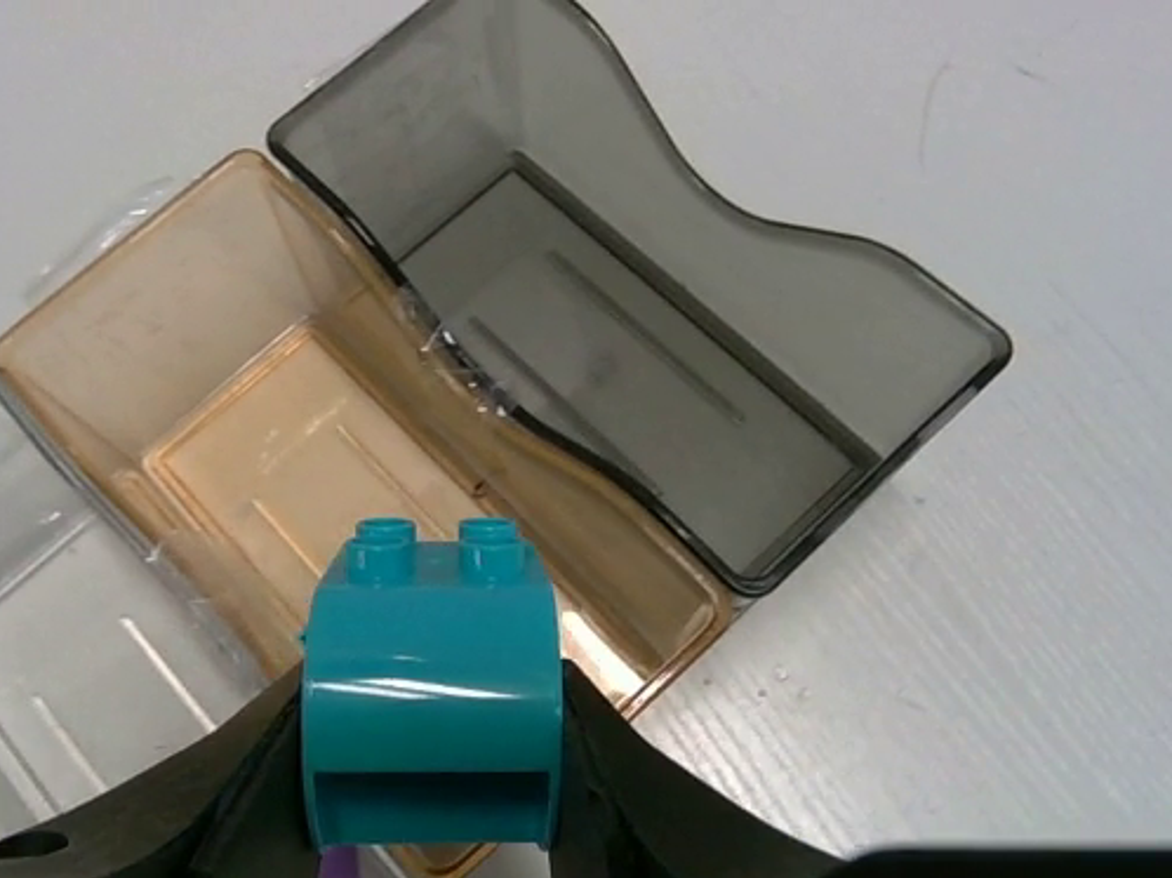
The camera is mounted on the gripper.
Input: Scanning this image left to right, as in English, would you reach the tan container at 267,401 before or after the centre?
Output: before
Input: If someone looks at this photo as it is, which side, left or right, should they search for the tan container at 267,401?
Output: left
